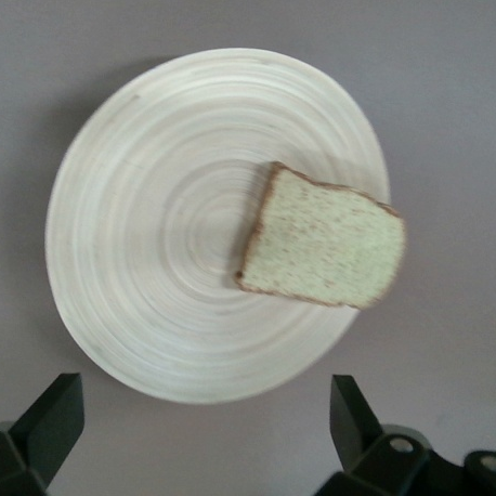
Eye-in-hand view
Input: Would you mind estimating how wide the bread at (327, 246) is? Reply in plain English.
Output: 145 mm wide.
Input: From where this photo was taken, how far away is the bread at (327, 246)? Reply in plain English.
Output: Roughly 385 mm from the viewpoint.
